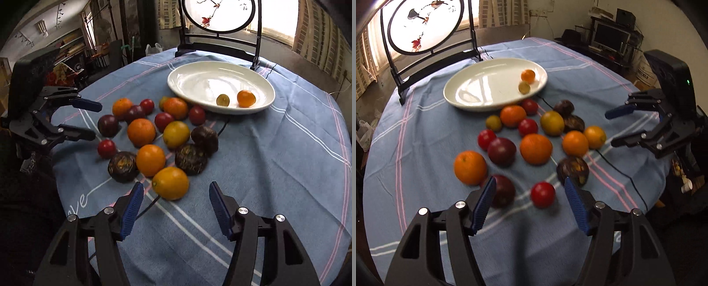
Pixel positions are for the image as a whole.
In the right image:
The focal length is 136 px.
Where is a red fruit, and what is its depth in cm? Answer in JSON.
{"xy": [543, 195], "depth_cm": 14.2}
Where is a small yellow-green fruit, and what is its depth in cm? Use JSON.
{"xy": [524, 87], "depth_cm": 26.4}
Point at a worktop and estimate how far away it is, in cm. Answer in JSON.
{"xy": [422, 154], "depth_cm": 18.9}
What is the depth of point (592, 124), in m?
0.24
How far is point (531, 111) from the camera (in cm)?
24.0
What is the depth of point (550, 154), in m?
0.18
